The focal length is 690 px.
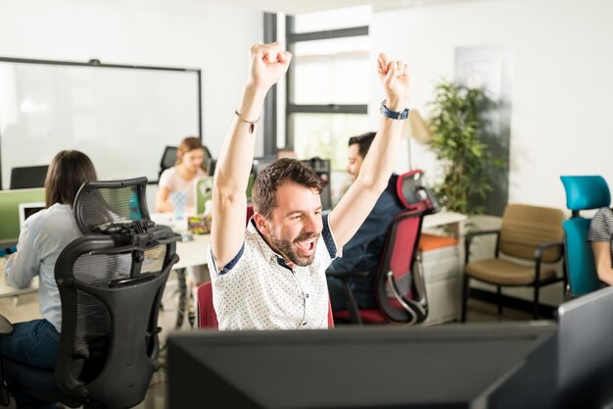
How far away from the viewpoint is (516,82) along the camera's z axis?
5457 mm

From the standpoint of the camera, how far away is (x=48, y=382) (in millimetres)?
2760

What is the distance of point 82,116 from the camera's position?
255 inches

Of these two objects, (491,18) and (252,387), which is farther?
(491,18)

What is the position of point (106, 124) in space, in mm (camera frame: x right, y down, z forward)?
(-1943, -779, 6672)

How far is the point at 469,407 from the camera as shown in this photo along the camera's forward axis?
82 cm

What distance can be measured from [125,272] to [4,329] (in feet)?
1.76

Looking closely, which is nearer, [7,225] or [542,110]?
[7,225]

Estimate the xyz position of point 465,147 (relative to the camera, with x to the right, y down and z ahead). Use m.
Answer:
(1.28, -0.46, 5.52)

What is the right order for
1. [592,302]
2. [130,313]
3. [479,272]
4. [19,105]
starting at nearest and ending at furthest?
[592,302] < [130,313] < [479,272] < [19,105]

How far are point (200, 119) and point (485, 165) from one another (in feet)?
10.6

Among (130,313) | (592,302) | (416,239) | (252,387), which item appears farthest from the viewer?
(416,239)

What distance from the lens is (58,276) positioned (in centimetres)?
254

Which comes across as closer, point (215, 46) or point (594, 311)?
point (594, 311)

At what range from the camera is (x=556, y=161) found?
207 inches

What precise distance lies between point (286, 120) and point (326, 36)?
1.14m

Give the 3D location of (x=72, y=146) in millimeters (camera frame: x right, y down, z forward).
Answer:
(-2189, -542, 6445)

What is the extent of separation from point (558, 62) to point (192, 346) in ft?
16.2

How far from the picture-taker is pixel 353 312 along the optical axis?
344cm

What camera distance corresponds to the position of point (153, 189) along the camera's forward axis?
7062mm

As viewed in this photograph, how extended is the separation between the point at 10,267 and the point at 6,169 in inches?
136

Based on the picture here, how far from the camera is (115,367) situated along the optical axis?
2.72 metres

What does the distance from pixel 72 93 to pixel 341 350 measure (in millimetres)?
6081
